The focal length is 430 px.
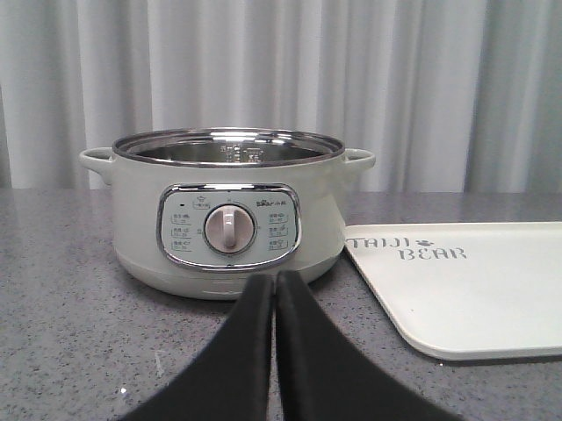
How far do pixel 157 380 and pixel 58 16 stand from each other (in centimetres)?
69.5

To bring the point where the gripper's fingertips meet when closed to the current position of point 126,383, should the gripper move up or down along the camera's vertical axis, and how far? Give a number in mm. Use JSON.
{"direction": "down", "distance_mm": 99}

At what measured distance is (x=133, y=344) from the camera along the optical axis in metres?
0.339

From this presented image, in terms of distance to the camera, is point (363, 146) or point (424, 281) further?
point (363, 146)

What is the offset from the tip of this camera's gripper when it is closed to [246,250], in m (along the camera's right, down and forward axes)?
(-0.020, 0.016, 0.231)

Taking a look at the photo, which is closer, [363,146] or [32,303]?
[32,303]

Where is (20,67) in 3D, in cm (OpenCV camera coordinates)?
(-42.4, -21.5, 74.4)

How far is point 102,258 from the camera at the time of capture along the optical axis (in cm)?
49.4

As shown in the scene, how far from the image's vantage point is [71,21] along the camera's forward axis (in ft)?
2.450

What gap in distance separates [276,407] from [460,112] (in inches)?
25.81

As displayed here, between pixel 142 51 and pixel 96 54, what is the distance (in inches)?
2.99

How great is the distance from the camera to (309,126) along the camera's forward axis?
77.5cm

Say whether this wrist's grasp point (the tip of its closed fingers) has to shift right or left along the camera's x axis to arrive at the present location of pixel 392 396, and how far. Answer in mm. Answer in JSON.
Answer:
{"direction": "right", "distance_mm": 18}

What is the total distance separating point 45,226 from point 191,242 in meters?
0.342

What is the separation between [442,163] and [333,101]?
0.232 metres

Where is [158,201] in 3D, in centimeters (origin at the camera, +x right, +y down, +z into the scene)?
(-9.2, 0.7, 35.8)

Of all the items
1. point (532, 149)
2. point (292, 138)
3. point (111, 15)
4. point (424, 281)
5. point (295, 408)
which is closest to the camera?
point (295, 408)

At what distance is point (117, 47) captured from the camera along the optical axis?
2.493ft

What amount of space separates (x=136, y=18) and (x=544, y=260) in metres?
0.706

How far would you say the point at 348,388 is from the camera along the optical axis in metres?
0.066

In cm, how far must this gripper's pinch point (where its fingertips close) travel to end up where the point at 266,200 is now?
23.1

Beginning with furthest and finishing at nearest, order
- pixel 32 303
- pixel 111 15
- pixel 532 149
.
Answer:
pixel 532 149
pixel 111 15
pixel 32 303

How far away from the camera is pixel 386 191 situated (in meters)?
0.808

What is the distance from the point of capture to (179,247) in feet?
1.158

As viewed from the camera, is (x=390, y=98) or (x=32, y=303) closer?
(x=32, y=303)

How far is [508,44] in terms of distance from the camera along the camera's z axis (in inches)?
30.04

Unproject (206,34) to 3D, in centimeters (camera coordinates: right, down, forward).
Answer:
(-11.2, -28.1, 77.0)
